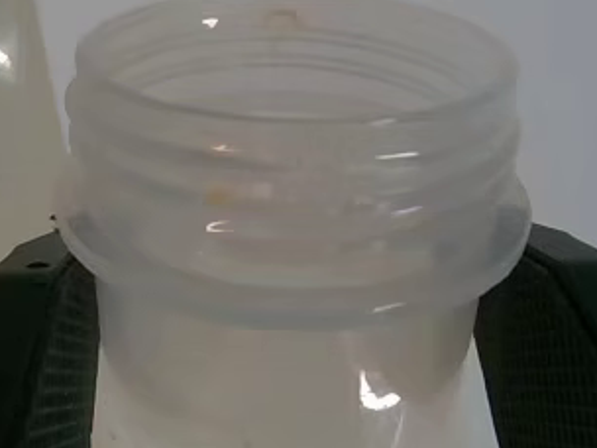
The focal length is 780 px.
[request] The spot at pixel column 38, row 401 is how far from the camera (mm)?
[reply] 65
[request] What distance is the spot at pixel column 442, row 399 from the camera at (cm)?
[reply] 10.4
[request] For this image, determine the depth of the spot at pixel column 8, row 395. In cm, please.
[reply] 6.3
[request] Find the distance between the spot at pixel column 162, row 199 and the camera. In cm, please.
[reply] 7.9
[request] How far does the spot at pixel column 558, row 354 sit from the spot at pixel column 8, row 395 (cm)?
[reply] 5.0
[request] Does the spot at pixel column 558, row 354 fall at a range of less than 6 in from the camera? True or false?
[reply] True
